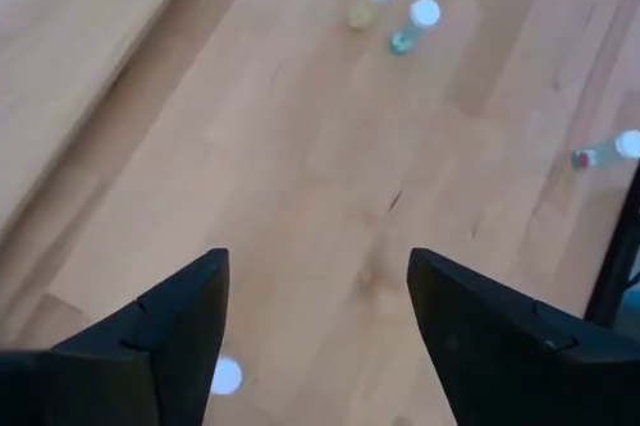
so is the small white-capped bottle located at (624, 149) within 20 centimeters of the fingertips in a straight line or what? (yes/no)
No
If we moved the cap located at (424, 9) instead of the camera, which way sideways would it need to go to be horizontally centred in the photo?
Left
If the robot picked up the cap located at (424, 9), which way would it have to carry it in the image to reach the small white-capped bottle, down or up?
Down
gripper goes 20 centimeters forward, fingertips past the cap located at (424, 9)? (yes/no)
No
